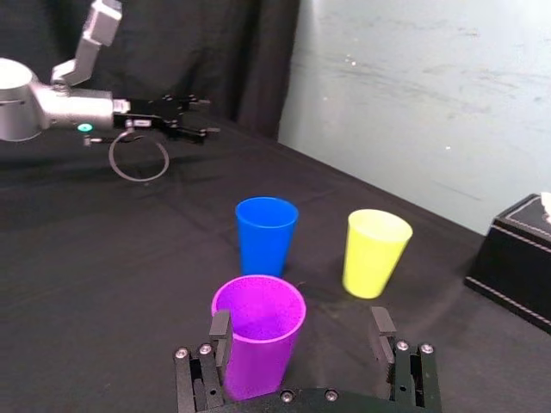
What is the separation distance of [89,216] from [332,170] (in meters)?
0.442

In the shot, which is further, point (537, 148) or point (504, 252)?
point (537, 148)

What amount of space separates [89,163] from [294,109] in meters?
0.693

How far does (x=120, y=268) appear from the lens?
373 millimetres

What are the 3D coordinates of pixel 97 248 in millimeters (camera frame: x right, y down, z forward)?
(-215, 43, 400)

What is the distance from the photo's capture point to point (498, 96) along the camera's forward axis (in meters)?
0.675

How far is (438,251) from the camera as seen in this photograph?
0.467 m

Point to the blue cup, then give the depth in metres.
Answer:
[265,235], 0.329 metres

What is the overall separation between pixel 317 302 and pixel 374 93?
0.697 meters

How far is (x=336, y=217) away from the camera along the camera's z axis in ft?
1.715

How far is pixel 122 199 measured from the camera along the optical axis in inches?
19.93

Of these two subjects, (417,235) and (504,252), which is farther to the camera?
(417,235)

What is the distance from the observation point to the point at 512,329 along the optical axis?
349 mm

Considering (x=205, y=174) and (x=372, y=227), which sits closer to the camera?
(x=372, y=227)

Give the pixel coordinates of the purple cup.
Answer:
(256, 334)

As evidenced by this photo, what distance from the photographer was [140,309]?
12.83 inches

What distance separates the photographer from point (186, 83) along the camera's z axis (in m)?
0.923

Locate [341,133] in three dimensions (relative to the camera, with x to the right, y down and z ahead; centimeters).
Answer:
(18.4, -23.0, 99.8)

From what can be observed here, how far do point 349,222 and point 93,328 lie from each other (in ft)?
0.856
